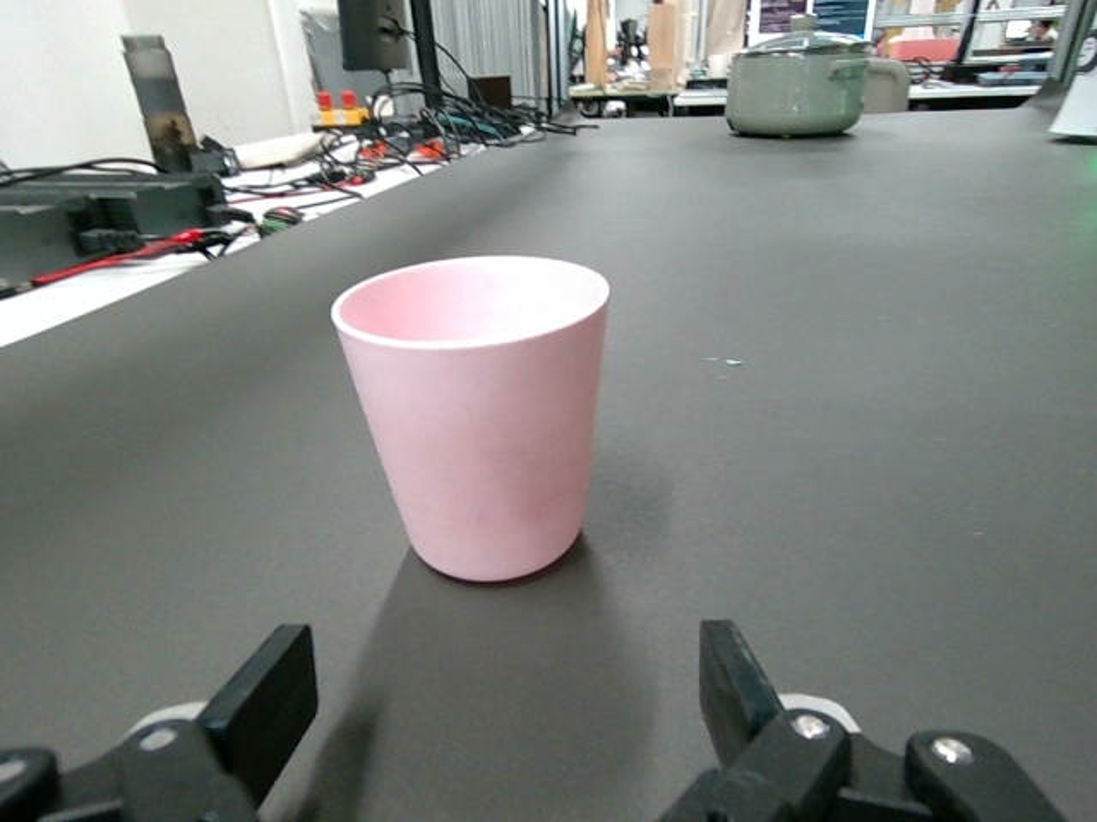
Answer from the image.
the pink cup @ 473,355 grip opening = 6 centimeters.
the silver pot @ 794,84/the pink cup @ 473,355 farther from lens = The silver pot.
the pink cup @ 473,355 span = 10 centimeters.
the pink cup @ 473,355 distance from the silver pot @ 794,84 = 121 centimeters.
